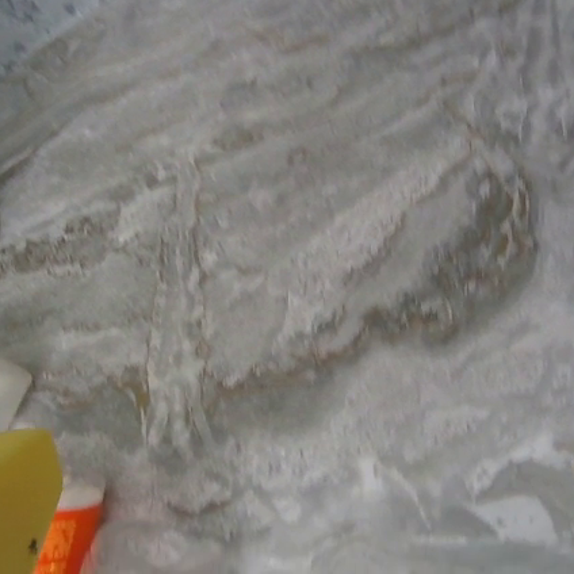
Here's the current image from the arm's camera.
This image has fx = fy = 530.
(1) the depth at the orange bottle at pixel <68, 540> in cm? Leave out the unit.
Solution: 25.8
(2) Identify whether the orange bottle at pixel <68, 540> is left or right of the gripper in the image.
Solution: left
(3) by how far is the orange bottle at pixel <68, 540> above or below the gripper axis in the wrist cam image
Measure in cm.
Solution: 16.8 down
